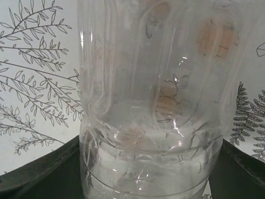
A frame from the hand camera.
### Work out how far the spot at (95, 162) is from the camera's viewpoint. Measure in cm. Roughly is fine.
13 centimetres.

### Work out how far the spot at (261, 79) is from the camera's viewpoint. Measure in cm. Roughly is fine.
13 centimetres.

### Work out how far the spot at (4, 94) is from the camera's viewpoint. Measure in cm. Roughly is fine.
17 centimetres.

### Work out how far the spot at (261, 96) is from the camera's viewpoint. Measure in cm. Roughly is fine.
13 centimetres.

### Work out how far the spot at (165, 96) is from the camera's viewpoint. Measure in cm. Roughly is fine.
14 centimetres.

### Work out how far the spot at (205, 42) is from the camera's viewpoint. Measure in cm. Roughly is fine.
13 centimetres.

